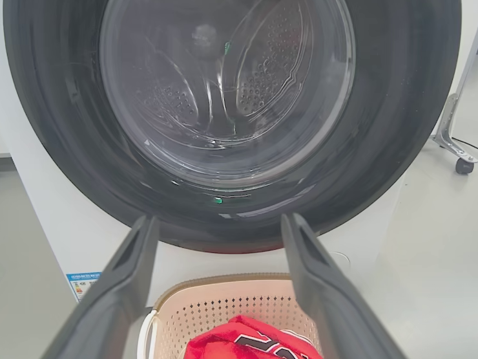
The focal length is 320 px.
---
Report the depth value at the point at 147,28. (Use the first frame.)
Roughly 379 mm.

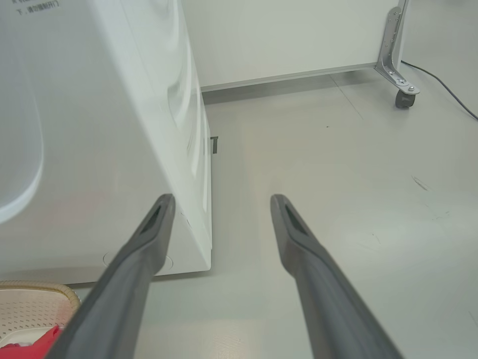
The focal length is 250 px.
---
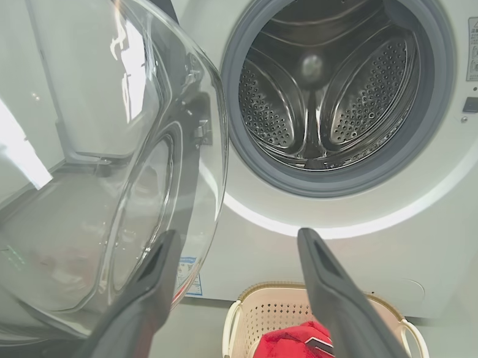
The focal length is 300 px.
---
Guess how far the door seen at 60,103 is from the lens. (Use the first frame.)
Roughly 347 mm.

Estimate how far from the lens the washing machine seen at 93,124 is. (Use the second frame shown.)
Roughly 188 mm.

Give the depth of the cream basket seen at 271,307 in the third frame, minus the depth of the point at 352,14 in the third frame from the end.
194 mm.

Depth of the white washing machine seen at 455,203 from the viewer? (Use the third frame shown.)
Roughly 465 mm.

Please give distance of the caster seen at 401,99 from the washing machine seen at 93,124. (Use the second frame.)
Roughly 806 mm.

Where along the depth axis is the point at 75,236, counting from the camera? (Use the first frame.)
Roughly 487 mm.

